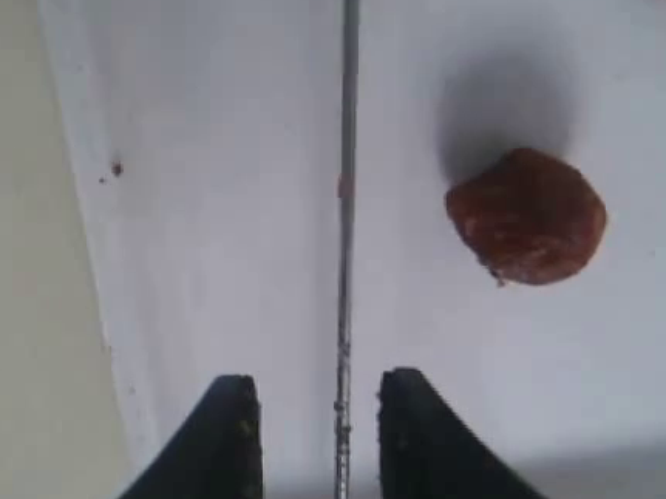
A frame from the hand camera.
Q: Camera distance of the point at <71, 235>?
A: 14.0 cm
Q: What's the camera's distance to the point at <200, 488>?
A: 8.4 cm
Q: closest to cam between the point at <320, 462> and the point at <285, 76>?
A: The point at <285, 76>
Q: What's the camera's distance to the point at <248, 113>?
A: 13.5 cm
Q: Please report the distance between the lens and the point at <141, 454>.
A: 15.5 cm
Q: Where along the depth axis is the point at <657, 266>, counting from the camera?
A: 15.3 cm
